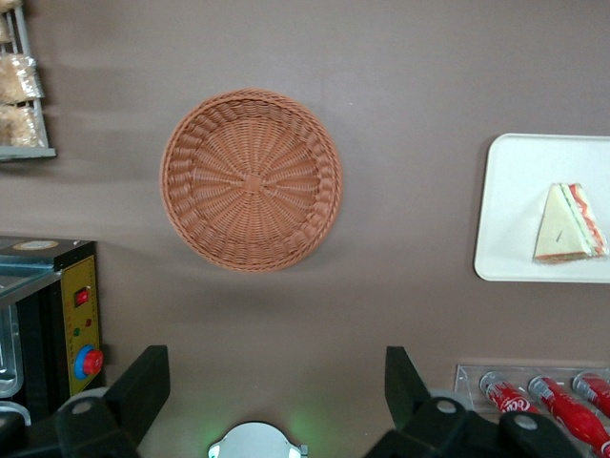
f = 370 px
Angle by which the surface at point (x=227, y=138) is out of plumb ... 88°
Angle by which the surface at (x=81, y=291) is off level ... 88°
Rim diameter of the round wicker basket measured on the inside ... 11 inches
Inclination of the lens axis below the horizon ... 79°
